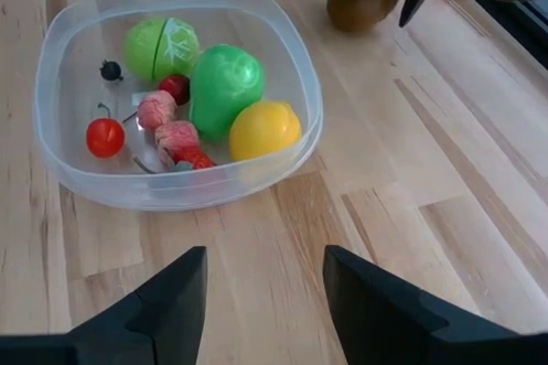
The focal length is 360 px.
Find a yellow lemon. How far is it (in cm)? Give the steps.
Position in the image: (265, 131)
Edges: (229, 138), (297, 117)
Apparent span = sqrt((297 - 229)^2 + (138 - 117)^2) = 71 px
Real span ≈ 4.3 cm
Depth = focal length * real span / apparent span = 360 * 4.3 / 71 = 21.8 cm
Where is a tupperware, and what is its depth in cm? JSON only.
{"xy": [71, 40], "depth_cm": 24.6}
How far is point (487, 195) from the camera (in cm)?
24.4
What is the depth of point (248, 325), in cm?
19.5
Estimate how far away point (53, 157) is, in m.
0.182
